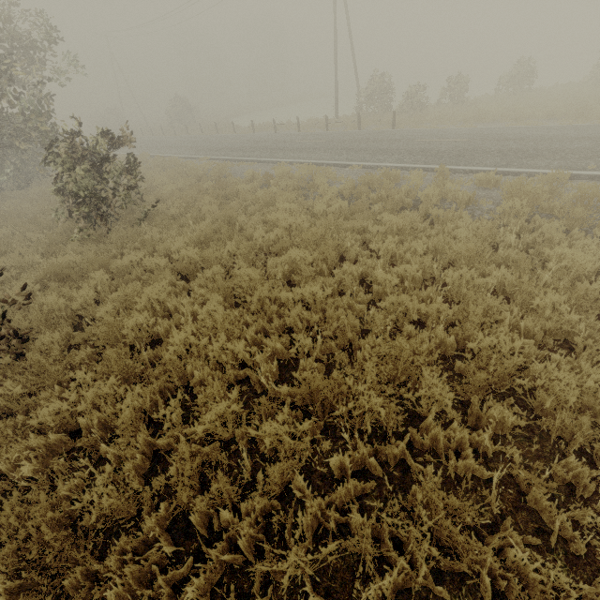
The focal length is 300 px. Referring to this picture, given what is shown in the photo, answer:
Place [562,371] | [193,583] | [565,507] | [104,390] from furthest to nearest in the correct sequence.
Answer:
[104,390]
[562,371]
[565,507]
[193,583]

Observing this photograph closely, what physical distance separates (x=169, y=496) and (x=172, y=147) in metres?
26.0

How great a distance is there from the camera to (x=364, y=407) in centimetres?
362

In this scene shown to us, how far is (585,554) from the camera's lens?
249 cm

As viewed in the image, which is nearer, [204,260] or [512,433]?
[512,433]

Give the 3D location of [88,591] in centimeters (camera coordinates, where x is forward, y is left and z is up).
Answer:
(265, 186, -257)

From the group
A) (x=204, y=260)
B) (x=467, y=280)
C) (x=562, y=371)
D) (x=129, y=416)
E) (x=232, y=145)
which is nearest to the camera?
(x=562, y=371)

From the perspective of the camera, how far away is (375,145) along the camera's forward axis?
1418 cm

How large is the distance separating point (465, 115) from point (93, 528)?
22718 millimetres

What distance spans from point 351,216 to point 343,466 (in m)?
6.92

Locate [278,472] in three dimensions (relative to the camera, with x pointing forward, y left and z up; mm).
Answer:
(2938, 207, -1694)

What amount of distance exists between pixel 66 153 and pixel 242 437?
9.34 meters

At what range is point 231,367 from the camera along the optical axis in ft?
15.1

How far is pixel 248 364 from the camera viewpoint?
4570 millimetres

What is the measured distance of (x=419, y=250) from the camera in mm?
6047

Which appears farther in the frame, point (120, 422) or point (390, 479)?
point (120, 422)

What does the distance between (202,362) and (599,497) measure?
467 centimetres

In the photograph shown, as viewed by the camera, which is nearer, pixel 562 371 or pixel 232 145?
pixel 562 371

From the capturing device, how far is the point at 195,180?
13195mm

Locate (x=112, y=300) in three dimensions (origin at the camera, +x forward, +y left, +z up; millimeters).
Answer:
(6297, 3926, -10)

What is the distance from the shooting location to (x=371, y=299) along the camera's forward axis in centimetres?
560

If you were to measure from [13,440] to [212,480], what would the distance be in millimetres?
2582
